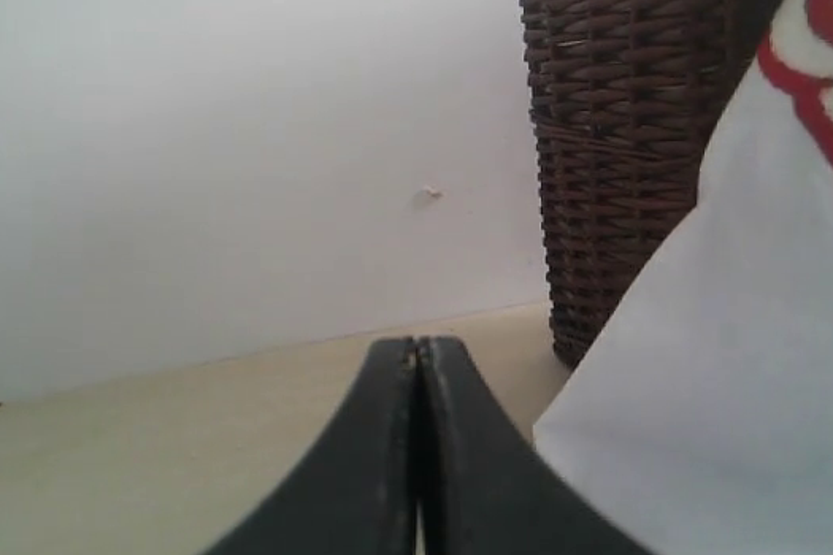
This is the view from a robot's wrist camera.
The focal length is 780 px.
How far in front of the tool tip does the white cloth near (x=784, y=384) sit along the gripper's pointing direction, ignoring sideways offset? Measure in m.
Approximately 0.133 metres
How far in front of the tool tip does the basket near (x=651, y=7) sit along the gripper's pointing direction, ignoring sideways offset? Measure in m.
Approximately 0.347 metres
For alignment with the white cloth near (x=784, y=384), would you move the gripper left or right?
Right
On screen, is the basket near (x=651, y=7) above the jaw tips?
Yes
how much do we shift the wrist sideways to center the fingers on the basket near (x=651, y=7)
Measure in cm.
Right 13.4 centimetres
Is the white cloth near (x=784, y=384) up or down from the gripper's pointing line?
Down
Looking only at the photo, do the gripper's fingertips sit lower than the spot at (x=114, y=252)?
Yes
